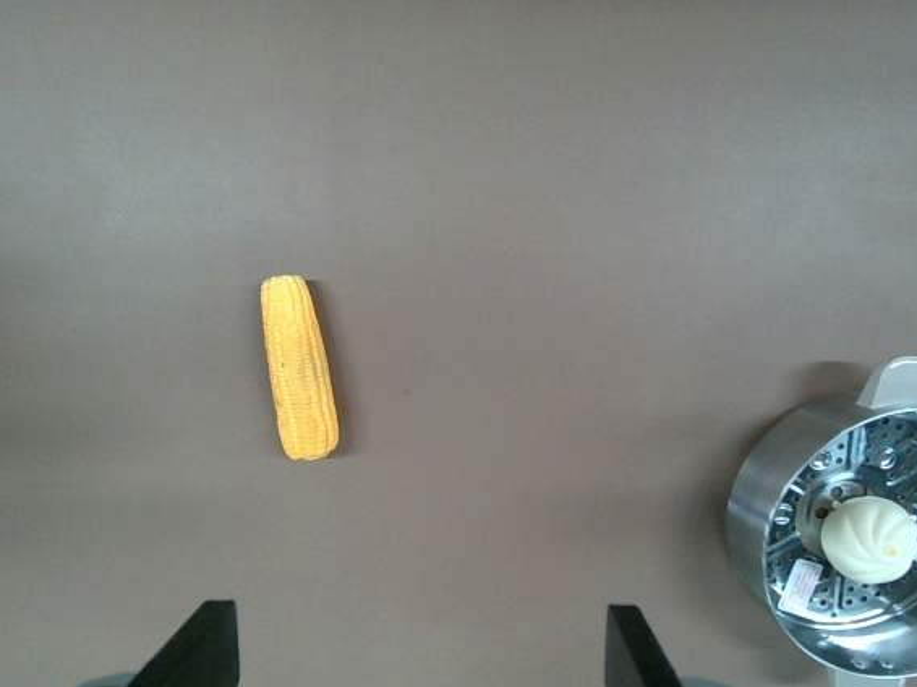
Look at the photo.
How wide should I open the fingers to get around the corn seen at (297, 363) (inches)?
2 inches
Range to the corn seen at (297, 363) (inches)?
20 inches
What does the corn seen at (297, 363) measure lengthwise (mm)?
155 millimetres
